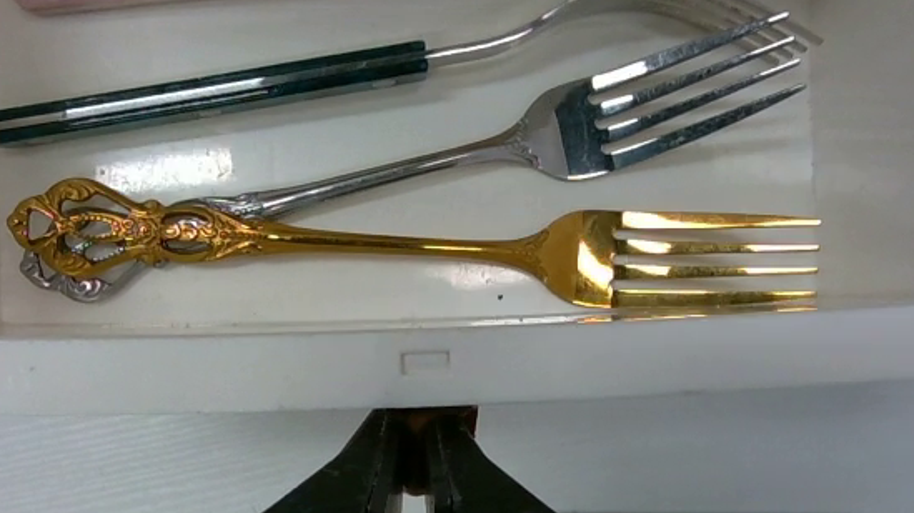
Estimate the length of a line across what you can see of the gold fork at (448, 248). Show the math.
Actual size ≈ 21.8 cm
Endpoints: (8, 225), (815, 268)
Apparent size = sqrt((815 - 8)^2 + (268 - 225)^2) = 808 px
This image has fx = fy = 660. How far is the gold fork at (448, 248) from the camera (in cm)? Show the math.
Depth = focal length * actual size / apparent size = 660 * 21.8 / 808 = 17.8 cm
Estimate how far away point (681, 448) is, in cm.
26.5
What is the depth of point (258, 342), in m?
0.113
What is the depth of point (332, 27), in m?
0.171
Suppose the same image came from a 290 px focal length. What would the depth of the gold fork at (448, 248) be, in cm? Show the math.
Depth = focal length * actual size / apparent size = 290 * 21.8 / 808 = 7.8 cm
